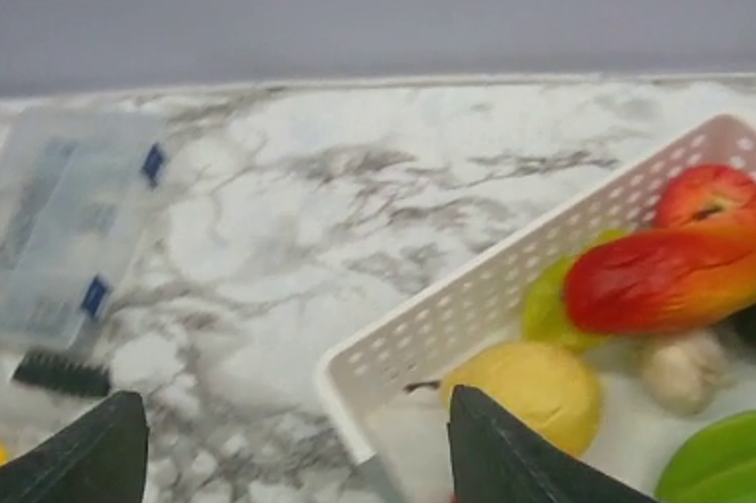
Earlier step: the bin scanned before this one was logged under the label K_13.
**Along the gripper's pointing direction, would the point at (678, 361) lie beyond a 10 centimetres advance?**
yes

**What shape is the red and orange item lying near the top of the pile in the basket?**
It is long and rounded, like an elongated oval.

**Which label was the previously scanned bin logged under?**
K_13

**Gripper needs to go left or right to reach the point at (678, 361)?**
right

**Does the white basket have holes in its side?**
Yes, rows of small holes.

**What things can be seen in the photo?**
A white basket of toy-like fruit and vegetables, a clear plastic case with blue latches, a small black toothed object, and dark gripper fingers.

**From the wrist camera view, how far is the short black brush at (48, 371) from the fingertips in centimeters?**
45.0

